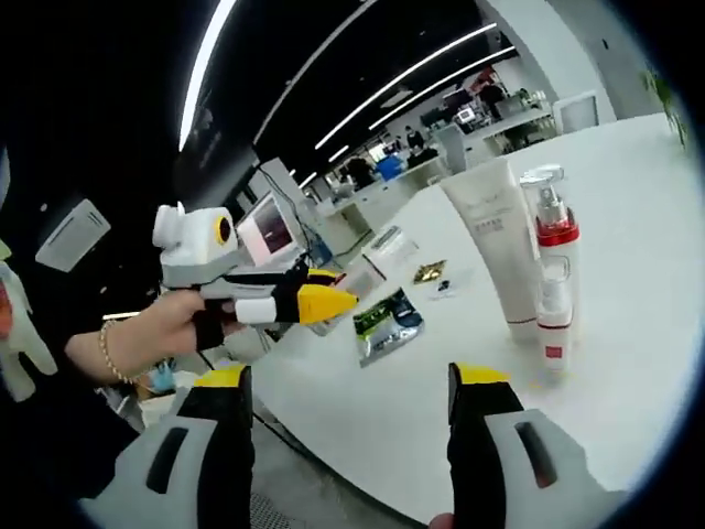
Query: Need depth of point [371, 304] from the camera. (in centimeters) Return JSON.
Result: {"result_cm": 49}
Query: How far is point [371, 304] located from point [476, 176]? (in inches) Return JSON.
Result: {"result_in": 15}
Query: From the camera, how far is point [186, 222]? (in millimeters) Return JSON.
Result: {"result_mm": 167}
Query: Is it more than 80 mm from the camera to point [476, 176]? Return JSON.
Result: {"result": true}
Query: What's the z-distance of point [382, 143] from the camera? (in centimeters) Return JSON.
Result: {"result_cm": 499}
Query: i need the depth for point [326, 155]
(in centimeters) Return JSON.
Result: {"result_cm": 515}
